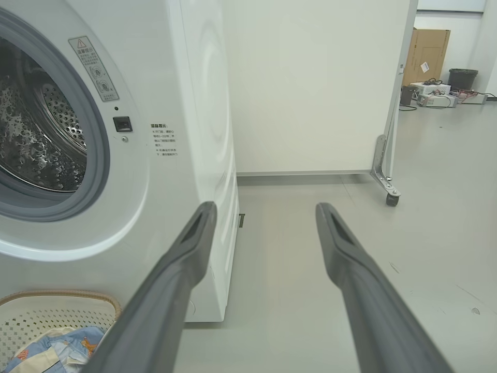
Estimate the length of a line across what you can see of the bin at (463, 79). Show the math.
True size ≈ 24.7 cm
Endpoints: (448, 79), (474, 80)
Size in pixels = √((474 − 448)² + (80 − 79)²) = 26 px
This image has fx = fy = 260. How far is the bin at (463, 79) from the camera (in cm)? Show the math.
Distance = focal length × true size / size in pixels = 260 × 24.7 / 26 = 247.0 cm
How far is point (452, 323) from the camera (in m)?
0.566
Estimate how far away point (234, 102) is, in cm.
94.7
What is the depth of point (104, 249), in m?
0.443
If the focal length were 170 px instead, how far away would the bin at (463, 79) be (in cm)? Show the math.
Distance = focal length × true size / size in pixels = 170 × 24.7 / 26 = 161.5 cm
